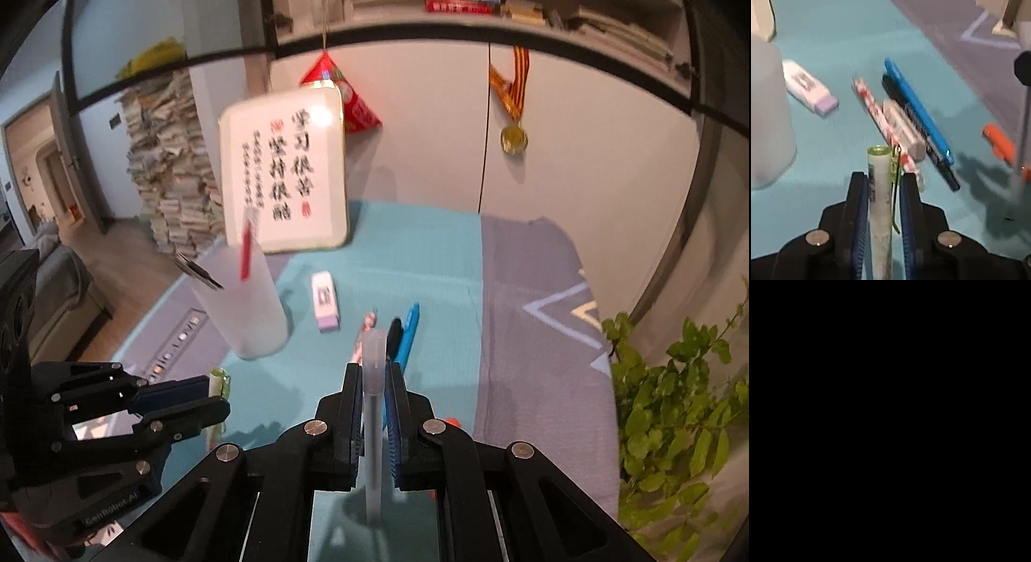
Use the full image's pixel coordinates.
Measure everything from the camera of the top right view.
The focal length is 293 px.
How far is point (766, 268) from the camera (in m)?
0.07
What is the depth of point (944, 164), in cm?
23.6
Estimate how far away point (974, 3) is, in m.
0.47
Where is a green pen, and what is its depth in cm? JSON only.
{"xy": [878, 226], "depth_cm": 12.8}
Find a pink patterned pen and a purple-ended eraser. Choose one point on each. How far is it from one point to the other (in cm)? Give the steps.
Pink patterned pen: at (871, 102), depth ≈ 27.2 cm
Purple-ended eraser: at (809, 88), depth ≈ 26.8 cm
Offset across the image ≈ 6.0 cm
Depth offset = 27.2 - 26.8 = 0.4 cm
Distance = sqrt(offset across the image^2 + depth offset^2) = sqrt(6.0^2 + 0.4^2) = 6.0 cm
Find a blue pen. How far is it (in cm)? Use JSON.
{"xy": [913, 102], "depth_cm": 27.7}
